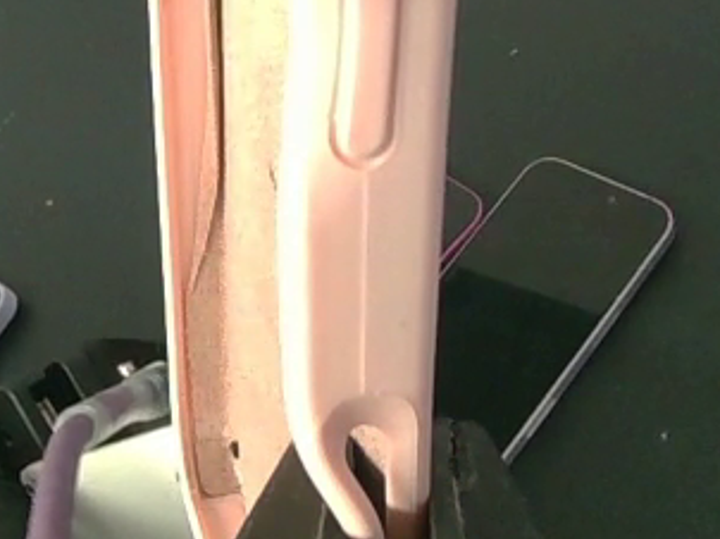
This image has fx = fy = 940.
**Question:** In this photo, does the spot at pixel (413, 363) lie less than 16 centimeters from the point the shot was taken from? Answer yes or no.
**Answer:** yes

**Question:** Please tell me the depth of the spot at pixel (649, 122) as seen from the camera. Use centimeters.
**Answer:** ~39.5 centimeters

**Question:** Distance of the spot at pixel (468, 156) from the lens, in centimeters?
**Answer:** ~42.6 centimeters

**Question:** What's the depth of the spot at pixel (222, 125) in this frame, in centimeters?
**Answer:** ~11.9 centimeters

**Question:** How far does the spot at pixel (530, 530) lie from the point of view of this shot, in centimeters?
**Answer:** ~7.3 centimeters

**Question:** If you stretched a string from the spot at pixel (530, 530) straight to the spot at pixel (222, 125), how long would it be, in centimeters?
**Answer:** ~6.7 centimeters

